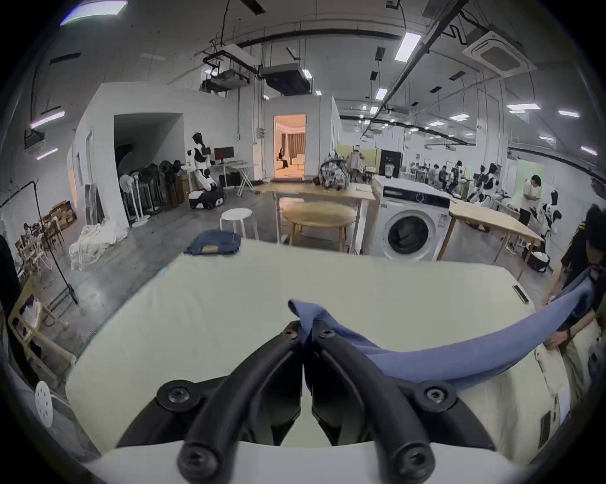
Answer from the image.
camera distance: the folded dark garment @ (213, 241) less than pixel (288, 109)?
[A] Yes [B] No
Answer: [A] Yes
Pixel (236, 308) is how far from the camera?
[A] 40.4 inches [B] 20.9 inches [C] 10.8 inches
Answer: [B] 20.9 inches
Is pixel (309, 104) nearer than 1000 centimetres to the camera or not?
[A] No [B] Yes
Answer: [B] Yes
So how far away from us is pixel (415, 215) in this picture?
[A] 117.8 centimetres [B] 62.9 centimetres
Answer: [A] 117.8 centimetres
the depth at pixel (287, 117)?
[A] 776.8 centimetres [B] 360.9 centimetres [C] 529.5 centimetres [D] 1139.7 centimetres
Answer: [C] 529.5 centimetres
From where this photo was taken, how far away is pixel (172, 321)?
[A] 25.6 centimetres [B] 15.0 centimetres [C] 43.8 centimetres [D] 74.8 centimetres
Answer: [C] 43.8 centimetres
